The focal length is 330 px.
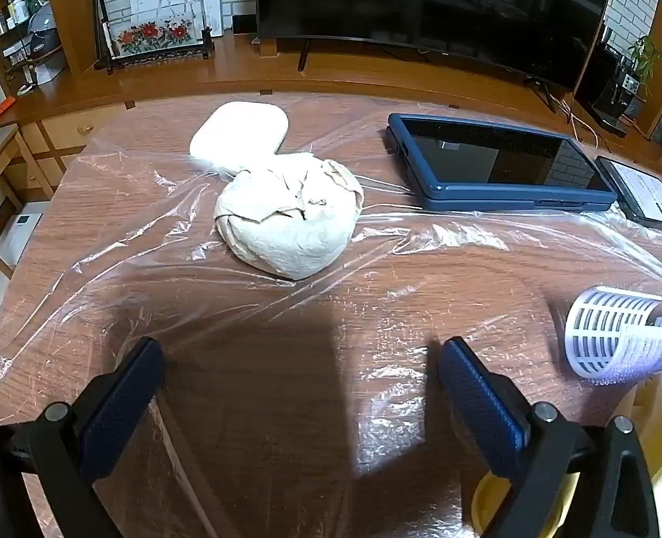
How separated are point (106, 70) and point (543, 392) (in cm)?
150.1

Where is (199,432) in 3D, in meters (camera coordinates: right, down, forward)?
(-0.042, 0.055, 0.094)

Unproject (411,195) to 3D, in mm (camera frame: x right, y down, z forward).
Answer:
(40, -36, 157)

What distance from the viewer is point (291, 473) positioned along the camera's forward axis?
0.297ft

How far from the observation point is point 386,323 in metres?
0.122

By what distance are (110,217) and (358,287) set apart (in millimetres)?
123

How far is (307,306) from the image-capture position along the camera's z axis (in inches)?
4.82

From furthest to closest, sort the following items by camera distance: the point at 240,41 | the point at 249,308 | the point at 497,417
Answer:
the point at 240,41
the point at 249,308
the point at 497,417

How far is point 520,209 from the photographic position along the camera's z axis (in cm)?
15.8

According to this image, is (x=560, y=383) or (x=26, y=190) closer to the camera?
(x=560, y=383)

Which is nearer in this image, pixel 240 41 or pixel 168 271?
pixel 168 271

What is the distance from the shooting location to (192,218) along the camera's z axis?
0.452 feet

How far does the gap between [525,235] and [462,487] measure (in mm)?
124

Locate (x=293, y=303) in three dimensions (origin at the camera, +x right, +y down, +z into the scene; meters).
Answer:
(-0.014, 0.013, 0.123)

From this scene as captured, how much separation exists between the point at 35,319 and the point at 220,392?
9.6 centimetres

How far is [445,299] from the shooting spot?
0.129 metres

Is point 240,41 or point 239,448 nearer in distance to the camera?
point 239,448

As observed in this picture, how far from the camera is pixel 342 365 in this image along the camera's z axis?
0.112 metres

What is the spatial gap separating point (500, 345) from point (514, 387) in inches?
1.79

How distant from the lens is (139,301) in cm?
11.5

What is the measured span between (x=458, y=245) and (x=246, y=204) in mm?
94

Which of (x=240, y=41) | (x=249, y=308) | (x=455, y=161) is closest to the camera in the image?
(x=249, y=308)

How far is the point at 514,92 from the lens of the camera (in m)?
0.947
